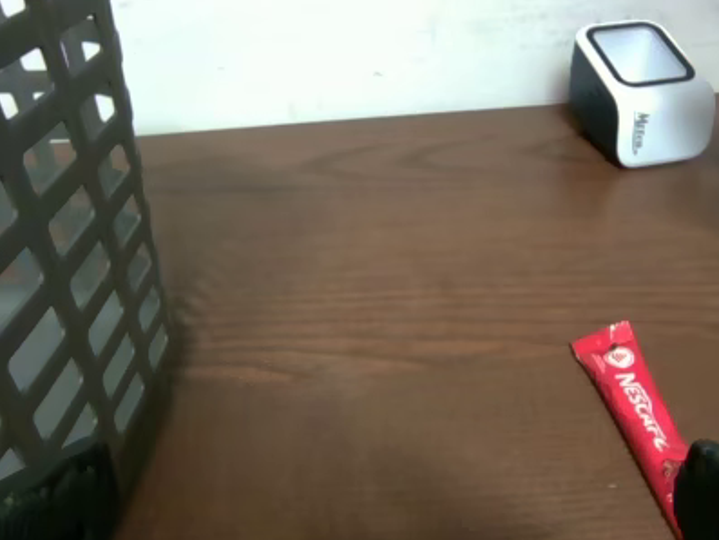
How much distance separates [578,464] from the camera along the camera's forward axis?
270 millimetres

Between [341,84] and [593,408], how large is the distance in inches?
15.81

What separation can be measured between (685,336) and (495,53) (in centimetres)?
34.4

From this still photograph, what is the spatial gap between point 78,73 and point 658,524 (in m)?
0.285

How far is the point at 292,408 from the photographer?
0.309 meters

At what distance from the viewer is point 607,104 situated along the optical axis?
0.460 meters

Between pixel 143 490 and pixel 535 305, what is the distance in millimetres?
238

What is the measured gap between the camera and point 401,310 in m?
0.364

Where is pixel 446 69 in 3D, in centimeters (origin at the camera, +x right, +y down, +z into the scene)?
(8.6, -19.6, 56.9)

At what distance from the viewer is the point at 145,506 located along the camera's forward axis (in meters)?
0.270

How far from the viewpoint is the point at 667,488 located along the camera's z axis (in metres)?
0.250

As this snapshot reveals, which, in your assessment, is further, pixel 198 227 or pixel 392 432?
pixel 198 227

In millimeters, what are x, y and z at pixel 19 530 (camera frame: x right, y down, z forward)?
(-44, 33, 78)

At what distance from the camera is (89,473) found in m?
0.095

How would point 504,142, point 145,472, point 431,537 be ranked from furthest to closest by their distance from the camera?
1. point 504,142
2. point 145,472
3. point 431,537

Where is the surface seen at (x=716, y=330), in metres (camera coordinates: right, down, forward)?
(0.208, 0.035, 0.330)

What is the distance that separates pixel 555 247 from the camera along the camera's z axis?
0.404 meters

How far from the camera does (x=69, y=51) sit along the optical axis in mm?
201

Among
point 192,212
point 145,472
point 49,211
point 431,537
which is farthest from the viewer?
point 192,212

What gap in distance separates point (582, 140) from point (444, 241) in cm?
20.5

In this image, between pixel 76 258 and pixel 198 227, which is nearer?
pixel 76 258

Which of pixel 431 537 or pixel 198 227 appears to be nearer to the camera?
pixel 431 537

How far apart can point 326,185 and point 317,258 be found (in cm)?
10.2
